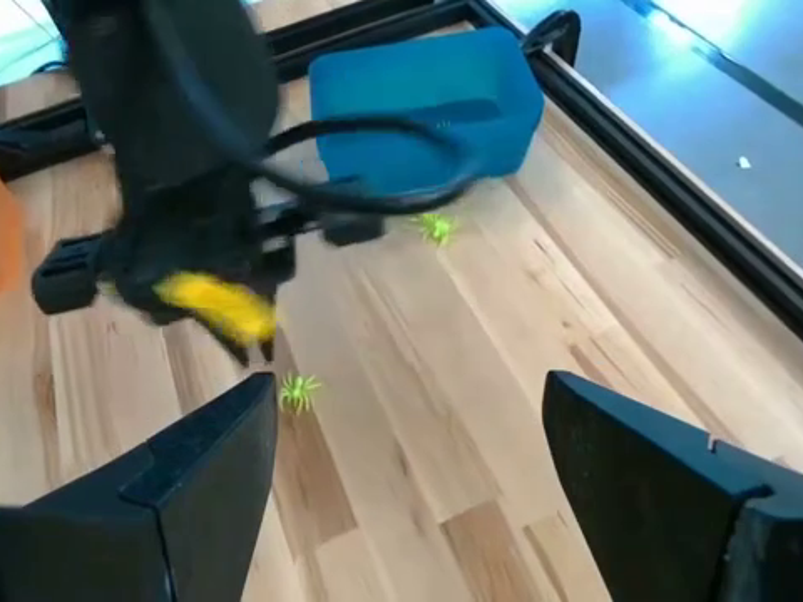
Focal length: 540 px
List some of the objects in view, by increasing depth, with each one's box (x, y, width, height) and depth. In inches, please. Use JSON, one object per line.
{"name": "green toy spider", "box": [415, 212, 42, 34], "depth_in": 17.6}
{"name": "blue plastic bin", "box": [309, 28, 235, 166], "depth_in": 20.6}

